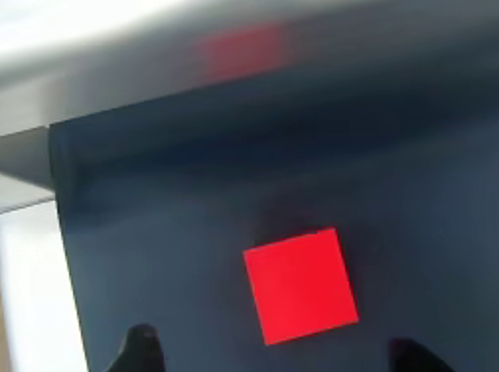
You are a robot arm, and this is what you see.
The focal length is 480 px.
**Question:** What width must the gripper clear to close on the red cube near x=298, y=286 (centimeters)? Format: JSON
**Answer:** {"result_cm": 3}

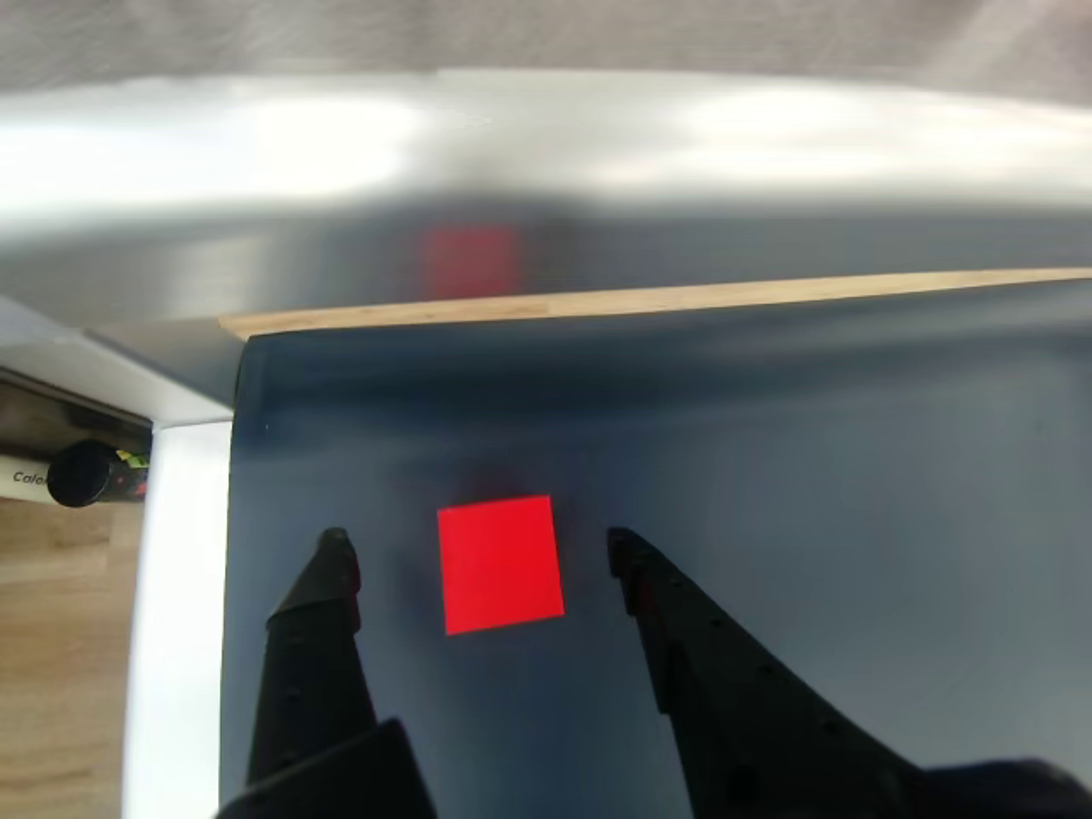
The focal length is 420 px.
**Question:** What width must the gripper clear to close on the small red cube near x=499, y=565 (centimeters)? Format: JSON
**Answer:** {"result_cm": 3}

